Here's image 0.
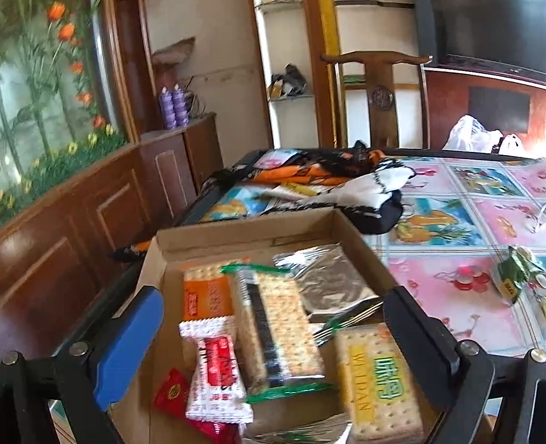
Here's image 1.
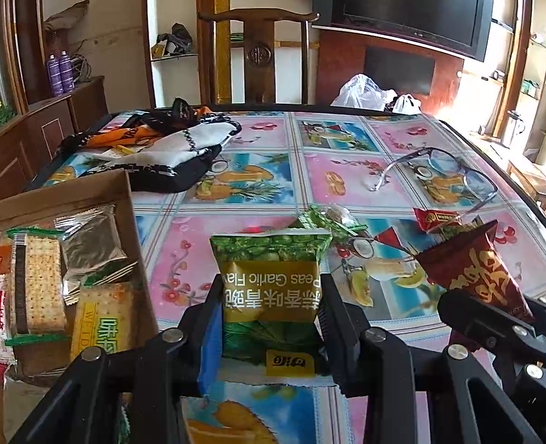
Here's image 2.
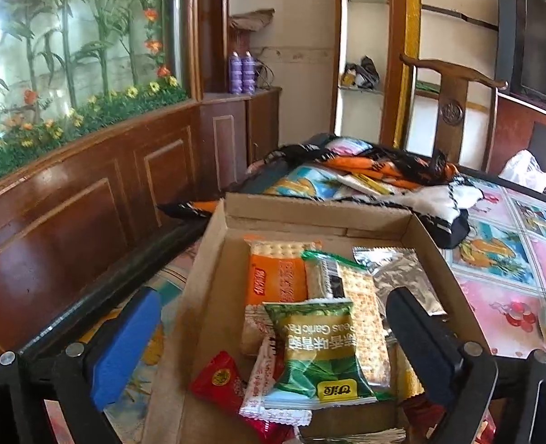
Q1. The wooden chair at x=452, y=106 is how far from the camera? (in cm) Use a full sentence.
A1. The distance from the camera to the wooden chair at x=452, y=106 is 83.3 cm.

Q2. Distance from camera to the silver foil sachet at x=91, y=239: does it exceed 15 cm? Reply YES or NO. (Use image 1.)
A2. YES

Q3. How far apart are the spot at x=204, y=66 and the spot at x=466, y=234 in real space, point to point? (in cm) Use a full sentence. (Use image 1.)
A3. The vector from the spot at x=204, y=66 to the spot at x=466, y=234 has a length of 140.7 cm.

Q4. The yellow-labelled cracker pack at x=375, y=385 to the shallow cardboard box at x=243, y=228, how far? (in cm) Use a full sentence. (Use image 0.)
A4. The distance separating the yellow-labelled cracker pack at x=375, y=385 and the shallow cardboard box at x=243, y=228 is roughly 20.3 cm.

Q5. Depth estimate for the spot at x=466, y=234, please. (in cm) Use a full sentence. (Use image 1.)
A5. The spot at x=466, y=234 appears at a camera distance of 12.2 cm.

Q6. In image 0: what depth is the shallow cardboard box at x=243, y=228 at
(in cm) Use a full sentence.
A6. Relative to the camera, the shallow cardboard box at x=243, y=228 sits at a depth of 29.8 cm.

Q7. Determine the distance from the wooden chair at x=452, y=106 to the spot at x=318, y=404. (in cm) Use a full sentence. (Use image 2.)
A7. A string stretched from the wooden chair at x=452, y=106 to the spot at x=318, y=404 would measure 110.3 cm.

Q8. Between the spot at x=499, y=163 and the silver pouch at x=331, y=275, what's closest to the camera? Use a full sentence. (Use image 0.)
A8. Comparing the spot at x=499, y=163 with the silver pouch at x=331, y=275, the nearer to the camera is the silver pouch at x=331, y=275.

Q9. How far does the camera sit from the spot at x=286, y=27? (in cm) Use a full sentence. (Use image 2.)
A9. The distance from the camera to the spot at x=286, y=27 comes out to 134.0 cm.

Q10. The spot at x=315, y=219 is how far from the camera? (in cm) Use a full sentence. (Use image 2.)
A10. The spot at x=315, y=219 has a depth from the camera of 28.2 cm.

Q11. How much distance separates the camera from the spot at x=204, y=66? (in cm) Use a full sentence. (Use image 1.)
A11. From the lens, the spot at x=204, y=66 is about 120.7 cm away.

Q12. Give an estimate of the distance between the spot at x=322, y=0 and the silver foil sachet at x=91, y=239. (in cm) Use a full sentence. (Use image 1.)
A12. The actual distance between the spot at x=322, y=0 and the silver foil sachet at x=91, y=239 is close to 142.3 cm.

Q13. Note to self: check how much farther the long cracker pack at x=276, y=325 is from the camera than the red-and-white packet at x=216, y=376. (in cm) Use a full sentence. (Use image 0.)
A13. Along the viewing axis, the long cracker pack at x=276, y=325 lies beyond the red-and-white packet at x=216, y=376 by 3.3 cm.

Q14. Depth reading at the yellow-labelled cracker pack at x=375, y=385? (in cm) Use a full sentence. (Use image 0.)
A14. The camera is separated from the yellow-labelled cracker pack at x=375, y=385 by 14.4 cm.

